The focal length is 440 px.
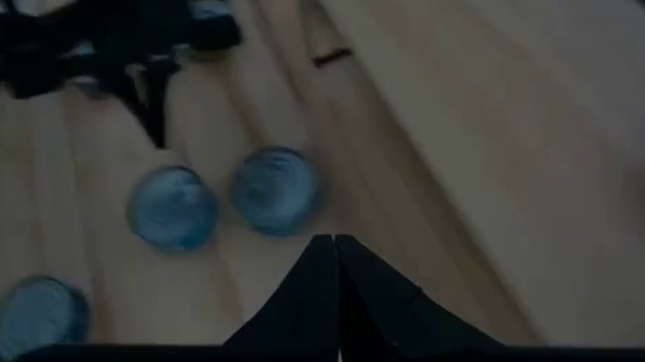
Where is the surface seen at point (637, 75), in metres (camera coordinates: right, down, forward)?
(0.212, -0.072, 0.312)

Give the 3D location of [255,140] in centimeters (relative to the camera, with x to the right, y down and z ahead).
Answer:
(-7.6, -4.6, 49.6)

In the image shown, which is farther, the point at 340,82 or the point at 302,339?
the point at 340,82

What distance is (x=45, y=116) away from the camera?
55.1cm

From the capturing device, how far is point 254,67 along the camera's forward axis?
1.790 feet

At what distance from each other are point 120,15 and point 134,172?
0.22 metres

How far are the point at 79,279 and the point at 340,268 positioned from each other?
45.0 centimetres

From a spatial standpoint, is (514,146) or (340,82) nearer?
(514,146)

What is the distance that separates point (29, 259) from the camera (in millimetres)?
460

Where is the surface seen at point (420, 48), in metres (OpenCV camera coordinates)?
(0.074, -0.101, 0.341)

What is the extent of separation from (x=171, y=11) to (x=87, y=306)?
0.984 ft

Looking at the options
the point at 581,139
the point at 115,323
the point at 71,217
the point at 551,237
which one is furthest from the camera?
the point at 71,217

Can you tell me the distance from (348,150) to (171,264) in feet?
0.72

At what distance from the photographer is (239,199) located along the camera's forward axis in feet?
1.41

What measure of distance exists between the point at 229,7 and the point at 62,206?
339 millimetres

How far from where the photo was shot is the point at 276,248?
0.44 metres

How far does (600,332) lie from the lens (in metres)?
0.24

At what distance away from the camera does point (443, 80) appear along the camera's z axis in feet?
1.07

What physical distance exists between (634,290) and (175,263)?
37.2 cm

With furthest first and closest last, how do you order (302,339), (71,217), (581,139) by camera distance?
1. (71,217)
2. (581,139)
3. (302,339)

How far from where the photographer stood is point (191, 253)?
44.4cm

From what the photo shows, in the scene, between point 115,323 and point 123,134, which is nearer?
point 115,323

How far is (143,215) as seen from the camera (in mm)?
432
